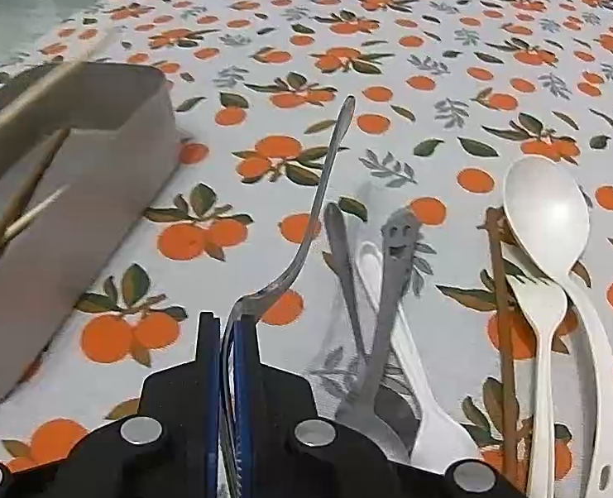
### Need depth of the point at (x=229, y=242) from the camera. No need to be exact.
25 centimetres

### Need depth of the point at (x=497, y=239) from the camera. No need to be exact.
25 centimetres

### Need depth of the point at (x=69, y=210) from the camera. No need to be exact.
21 centimetres

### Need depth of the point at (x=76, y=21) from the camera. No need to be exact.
49 centimetres

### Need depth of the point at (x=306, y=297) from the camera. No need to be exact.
23 centimetres

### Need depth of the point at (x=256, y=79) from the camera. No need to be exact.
37 centimetres

